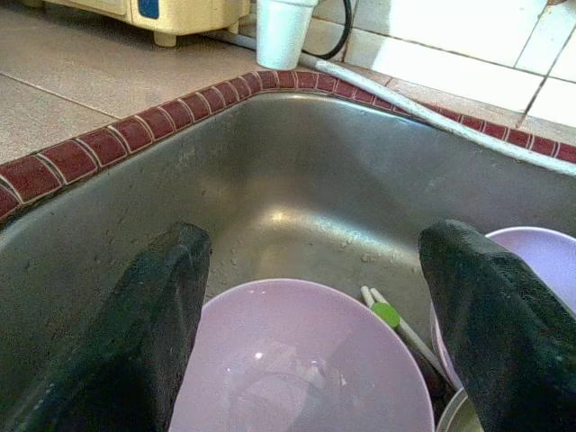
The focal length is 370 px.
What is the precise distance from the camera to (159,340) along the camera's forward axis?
0.063 meters

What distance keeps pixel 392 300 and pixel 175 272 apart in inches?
12.08

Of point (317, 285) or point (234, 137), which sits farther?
point (234, 137)

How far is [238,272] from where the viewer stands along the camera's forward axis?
339mm

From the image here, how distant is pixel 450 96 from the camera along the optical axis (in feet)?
1.172

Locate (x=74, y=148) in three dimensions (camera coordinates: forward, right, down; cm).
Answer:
(16.8, -10.0, -2.9)

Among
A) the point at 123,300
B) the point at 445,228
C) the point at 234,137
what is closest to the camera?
the point at 123,300

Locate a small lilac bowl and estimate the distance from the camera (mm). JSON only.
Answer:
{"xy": [297, 361], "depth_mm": 228}

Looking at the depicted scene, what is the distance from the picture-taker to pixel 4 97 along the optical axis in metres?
0.197

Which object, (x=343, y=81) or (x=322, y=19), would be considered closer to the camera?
(x=343, y=81)

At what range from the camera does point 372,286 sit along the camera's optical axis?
35.2 centimetres

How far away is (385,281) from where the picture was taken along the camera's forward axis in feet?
1.182

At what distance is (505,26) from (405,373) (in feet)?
1.045

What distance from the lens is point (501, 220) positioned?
0.328 metres

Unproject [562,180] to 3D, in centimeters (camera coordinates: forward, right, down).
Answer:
(28.2, 21.8, -2.4)

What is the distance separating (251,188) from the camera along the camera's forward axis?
34.7 centimetres

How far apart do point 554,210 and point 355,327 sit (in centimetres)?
20.3

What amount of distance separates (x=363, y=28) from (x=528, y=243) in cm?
25.9
